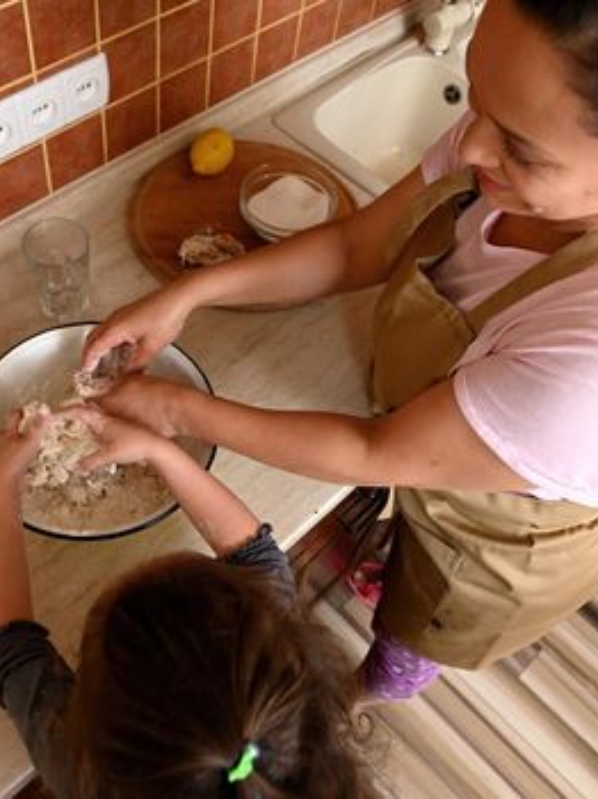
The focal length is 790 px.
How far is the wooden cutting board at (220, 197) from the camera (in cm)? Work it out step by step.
Edge pixels: (130, 243), (330, 168)
True size: about 31.3 cm
Size in the image = sqrt((330 - 130)^2 + (243 - 168)^2) = 214 px
Depth = focal length * true size / size in the image = 790 * 31.3 / 214 = 115.5 cm
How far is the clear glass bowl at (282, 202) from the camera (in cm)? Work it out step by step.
Edge pixels: (239, 205), (337, 205)
True size: about 14.3 cm
Size in the image = 337 - 239 = 98 px
Depth = focal length * true size / size in the image = 790 * 14.3 / 98 = 115.3 cm
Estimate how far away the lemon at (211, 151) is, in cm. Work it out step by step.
Edge pixels: (212, 127), (212, 176)
True size: about 7.2 cm
Size in the image = 176 - 127 = 49 px
Depth = focal length * true size / size in the image = 790 * 7.2 / 49 = 116.1 cm
